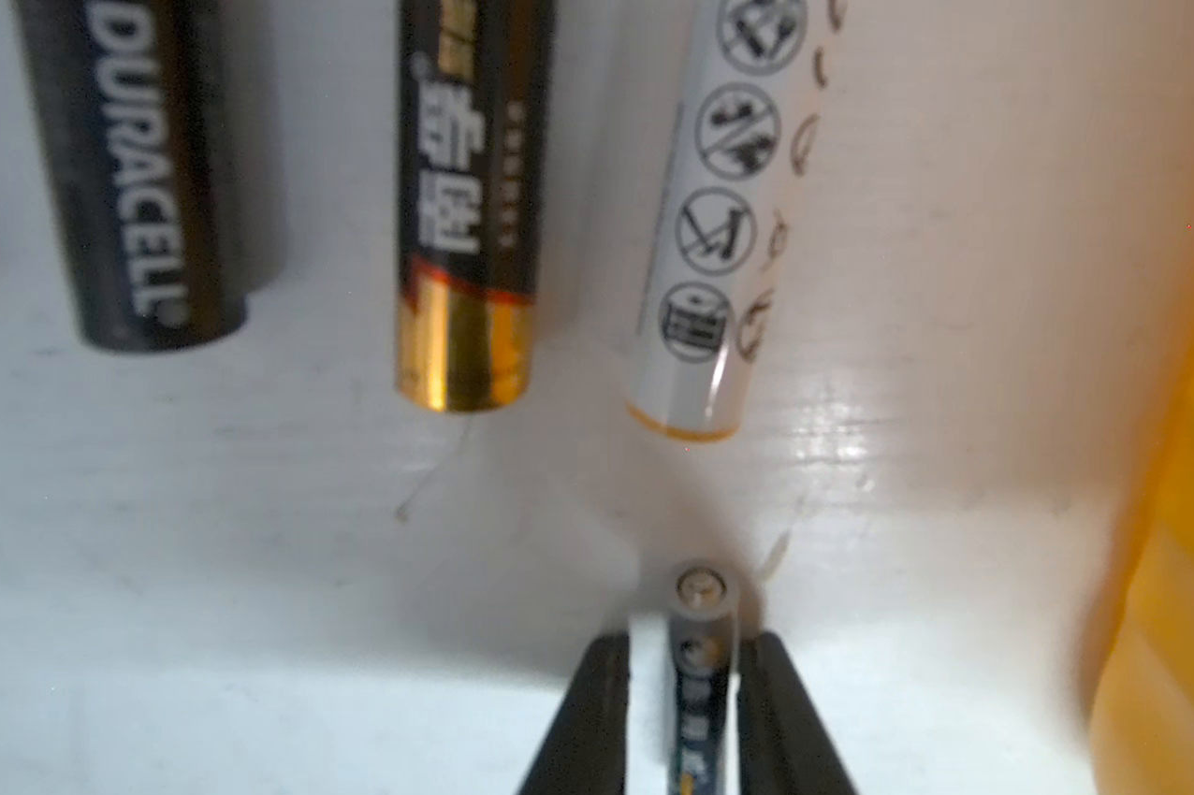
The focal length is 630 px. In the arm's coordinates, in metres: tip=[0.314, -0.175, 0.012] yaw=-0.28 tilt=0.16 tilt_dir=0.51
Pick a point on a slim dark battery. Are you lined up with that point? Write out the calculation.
Slim dark battery: pixel (699, 726)
Where the gripper would land: (690, 660)
Error right in the picture ~ 0.000 m
Error up in the picture ~ -0.002 m
Picture right, in the arm's axes = (cos(yaw), sin(yaw)) = (cos(-0.28), sin(-0.28)) = (0.961, -0.276)
Picture up, in the arm's axes = (-sin(yaw), cos(yaw)) = (0.276, 0.961)
Move = error right * picture right + error up * picture up = 0.000 * (0.961, -0.276) + (-0.002) * (0.276, 0.961) = (-0.001, -0.002) m
Goal = tip + move = (0.314, -0.175) + (-0.001, -0.002) = (0.313, -0.177) m
Distance to move = sqrt((-0.001)**2 + (-0.002)**2) = 0.002 m
Lined up (within 0.02 m)? 0.002 < 0.02, so yes
